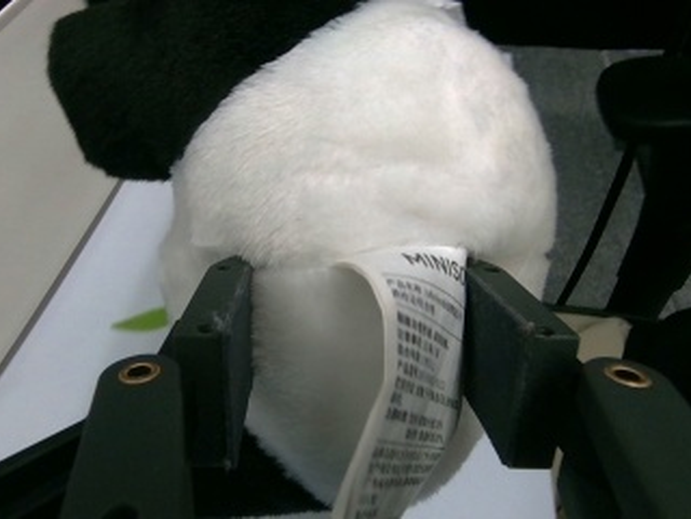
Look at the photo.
point (x=24, y=295) depth (from camera):
265 mm
point (x=566, y=336)-point (x=411, y=236) closer to camera:
Point (x=566, y=336)
point (x=489, y=277) depth:
92 mm
point (x=55, y=161) camera depth:
268 mm
d(point (x=545, y=491), point (x=411, y=236)):
197 mm
camera depth of point (x=545, y=491):
236 mm
